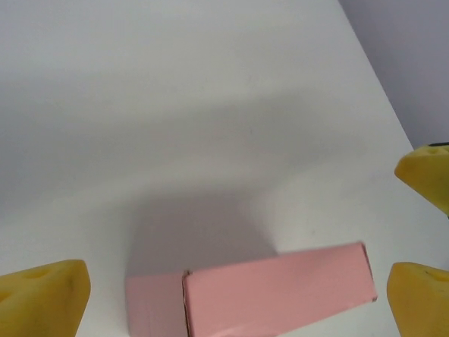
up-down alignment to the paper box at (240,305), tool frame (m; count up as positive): -0.062
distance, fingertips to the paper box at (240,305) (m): 0.073
